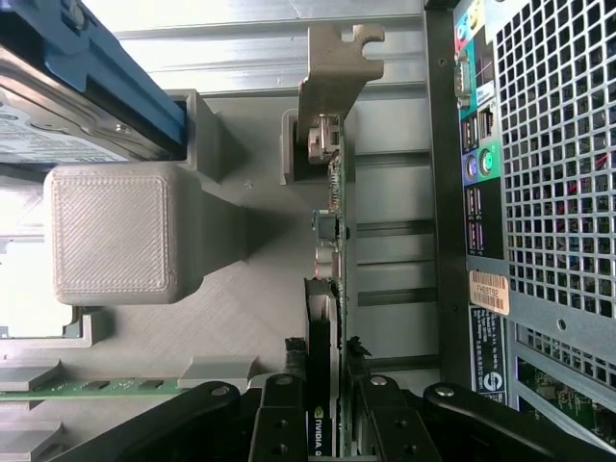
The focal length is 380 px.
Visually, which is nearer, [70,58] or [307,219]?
[70,58]

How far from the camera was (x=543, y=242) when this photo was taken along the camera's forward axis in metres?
0.140

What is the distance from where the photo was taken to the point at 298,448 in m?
0.072

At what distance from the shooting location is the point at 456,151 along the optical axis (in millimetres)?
202

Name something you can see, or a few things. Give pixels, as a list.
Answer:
- gpu (333,225)

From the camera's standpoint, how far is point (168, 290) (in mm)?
75

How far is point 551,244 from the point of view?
0.449 ft

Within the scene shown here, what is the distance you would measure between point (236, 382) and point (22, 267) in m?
0.128

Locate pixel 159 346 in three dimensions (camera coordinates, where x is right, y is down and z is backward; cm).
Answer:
(-8.4, 6.3, -21.5)

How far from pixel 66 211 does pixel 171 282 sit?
0.025m

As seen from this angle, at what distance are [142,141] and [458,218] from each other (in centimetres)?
15.8

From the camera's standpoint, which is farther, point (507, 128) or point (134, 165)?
point (507, 128)

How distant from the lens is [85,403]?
0.703ft

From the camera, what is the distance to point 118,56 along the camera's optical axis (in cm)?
11.3

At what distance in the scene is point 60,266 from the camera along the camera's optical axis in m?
0.074

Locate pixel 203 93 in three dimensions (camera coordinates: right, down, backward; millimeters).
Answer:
(-60, -82, -220)

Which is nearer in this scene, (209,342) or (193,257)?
(193,257)

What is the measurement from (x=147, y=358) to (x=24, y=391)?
0.192ft
